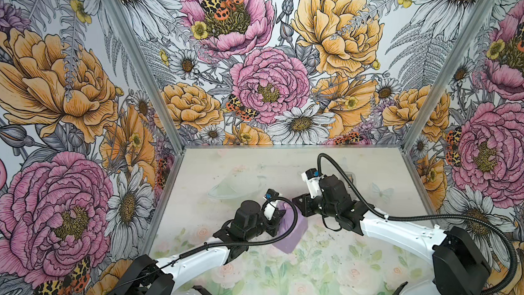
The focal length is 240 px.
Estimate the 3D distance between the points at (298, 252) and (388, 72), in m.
0.811
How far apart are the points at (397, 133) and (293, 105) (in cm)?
57.0
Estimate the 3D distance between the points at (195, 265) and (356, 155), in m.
0.955
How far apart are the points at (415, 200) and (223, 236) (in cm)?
85.6
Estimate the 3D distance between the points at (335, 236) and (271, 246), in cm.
25.0
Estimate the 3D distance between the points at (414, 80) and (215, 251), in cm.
102.6
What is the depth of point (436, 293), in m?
0.517
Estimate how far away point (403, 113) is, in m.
1.144
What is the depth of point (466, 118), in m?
0.885
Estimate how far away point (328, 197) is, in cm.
66.8
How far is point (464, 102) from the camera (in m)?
0.897
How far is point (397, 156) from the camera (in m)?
1.236
